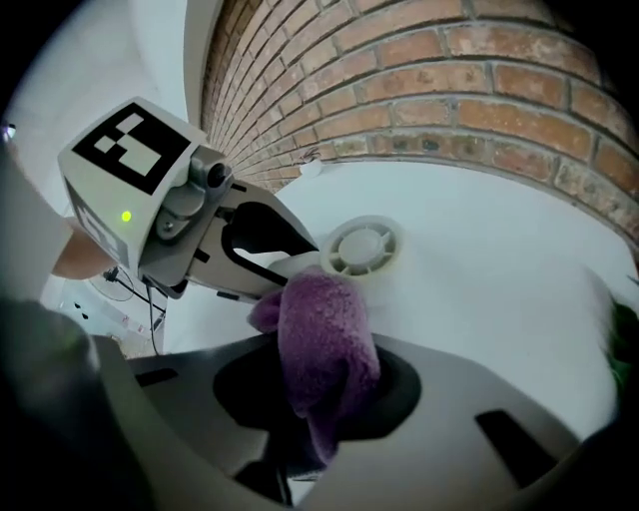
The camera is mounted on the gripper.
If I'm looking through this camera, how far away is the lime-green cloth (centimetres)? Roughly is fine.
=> I can't answer that: there isn't a lime-green cloth in the photo.
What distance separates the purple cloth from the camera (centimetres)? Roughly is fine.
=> Somewhere near 7cm.
